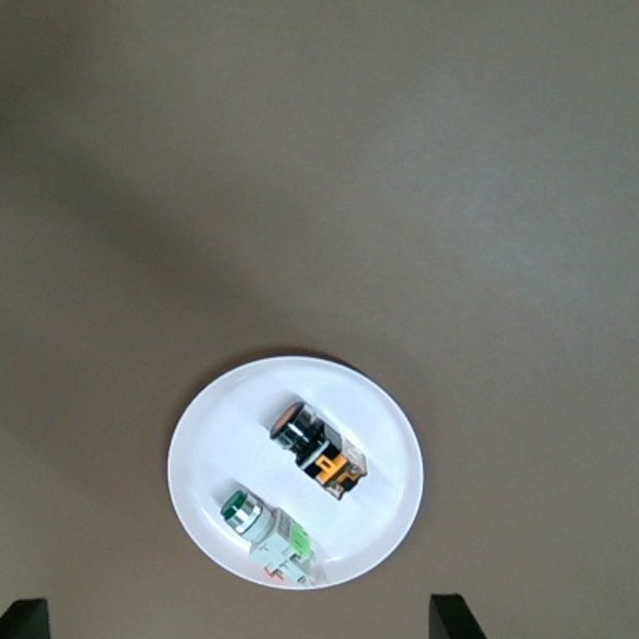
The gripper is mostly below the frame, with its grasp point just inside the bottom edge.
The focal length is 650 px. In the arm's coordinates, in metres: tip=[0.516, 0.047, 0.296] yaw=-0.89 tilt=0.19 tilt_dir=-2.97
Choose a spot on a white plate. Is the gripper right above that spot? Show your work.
White plate: pixel (223, 450)
Spot straight below the gripper: (300, 340)
Error right in the image ≈ -0.057 m
Error up in the image ≈ -0.083 m
Image right, in the arm's axes = (cos(yaw), sin(yaw)) = (cos(-0.89), sin(-0.89)) = (0.629, -0.777)
Image up, in the arm's axes = (-sin(yaw), cos(yaw)) = (0.777, 0.629)
Move = error right × image right + error up × image up = -0.057 × (0.629, -0.777) + (-0.083) × (0.777, 0.629) = (-0.100, -0.008) m
Target = tip + move = (0.516, 0.047) + (-0.100, -0.008) = (0.416, 0.039) m
Distance to move = √((-0.100)² + (-0.008)²) = 0.100 m
Lined up (within 0.02 m)? 0.100 ≥ 0.02, so no
